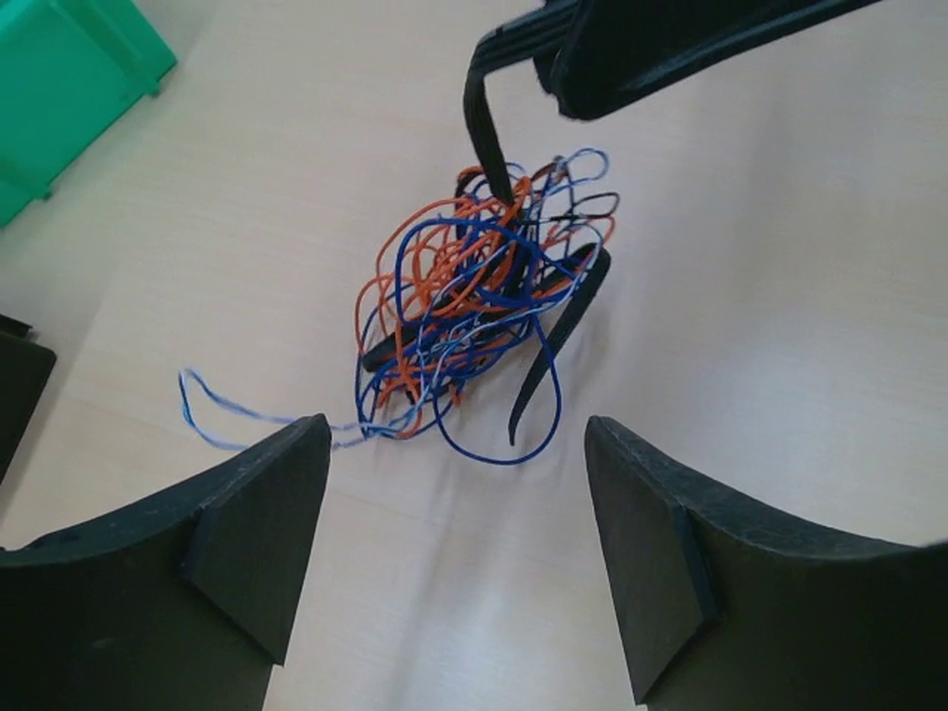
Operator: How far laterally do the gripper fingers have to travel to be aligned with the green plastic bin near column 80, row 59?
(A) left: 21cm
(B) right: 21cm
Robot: A
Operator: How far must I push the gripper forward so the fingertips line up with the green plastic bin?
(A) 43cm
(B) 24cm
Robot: B
